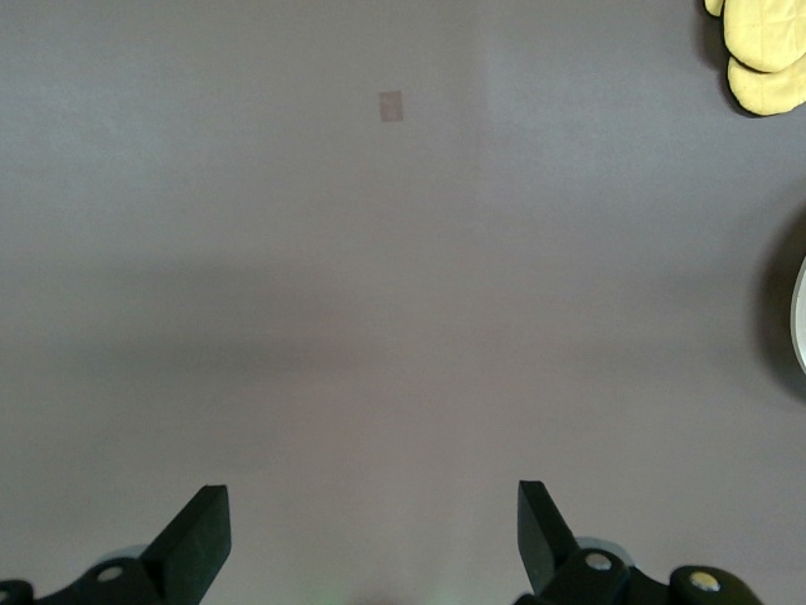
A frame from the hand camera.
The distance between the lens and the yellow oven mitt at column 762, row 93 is 19.7in.
